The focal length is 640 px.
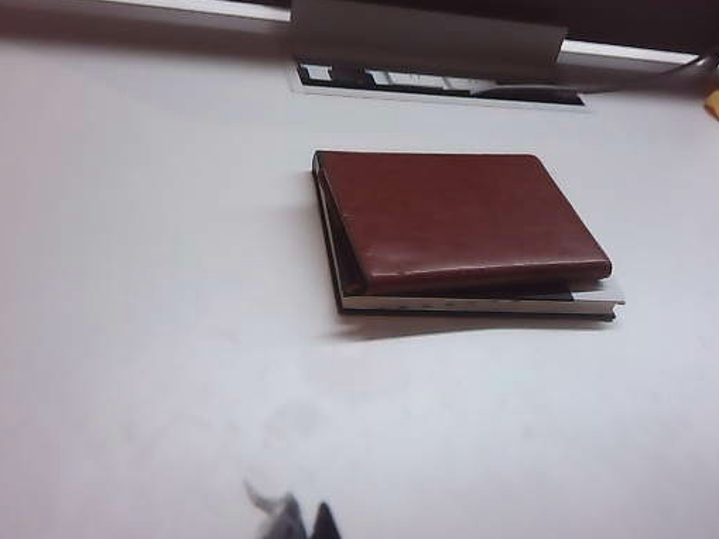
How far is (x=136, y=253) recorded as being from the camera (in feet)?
1.567

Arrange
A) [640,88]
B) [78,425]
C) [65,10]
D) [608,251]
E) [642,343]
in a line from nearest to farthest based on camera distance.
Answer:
[78,425], [642,343], [608,251], [65,10], [640,88]

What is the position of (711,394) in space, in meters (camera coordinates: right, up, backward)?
(0.282, -0.100, -0.513)

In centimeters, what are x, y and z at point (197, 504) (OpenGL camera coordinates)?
(-9.1, -13.2, -36.1)

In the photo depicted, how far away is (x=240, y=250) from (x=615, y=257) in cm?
35.4

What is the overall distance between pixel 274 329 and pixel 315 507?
0.131 metres

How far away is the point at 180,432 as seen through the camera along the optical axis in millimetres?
388

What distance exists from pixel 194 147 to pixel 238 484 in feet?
1.054

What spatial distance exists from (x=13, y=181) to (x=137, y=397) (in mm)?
220

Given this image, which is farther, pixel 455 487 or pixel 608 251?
pixel 608 251

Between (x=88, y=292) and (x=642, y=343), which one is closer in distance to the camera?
(x=88, y=292)

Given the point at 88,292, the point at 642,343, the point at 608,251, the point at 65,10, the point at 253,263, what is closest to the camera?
the point at 88,292

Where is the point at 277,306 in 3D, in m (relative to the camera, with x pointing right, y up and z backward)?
(-0.060, -0.028, -0.473)

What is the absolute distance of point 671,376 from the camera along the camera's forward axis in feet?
1.696

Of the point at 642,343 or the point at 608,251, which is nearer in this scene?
the point at 642,343

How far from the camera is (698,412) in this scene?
496mm

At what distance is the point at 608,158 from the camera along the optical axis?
0.738 metres

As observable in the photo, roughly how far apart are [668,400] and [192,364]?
36.1cm

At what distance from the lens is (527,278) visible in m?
0.508

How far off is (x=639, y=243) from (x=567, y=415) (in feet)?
0.825

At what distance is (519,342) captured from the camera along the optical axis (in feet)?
1.657

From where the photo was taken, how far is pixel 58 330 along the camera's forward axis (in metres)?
0.418

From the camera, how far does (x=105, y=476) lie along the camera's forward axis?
1.182ft
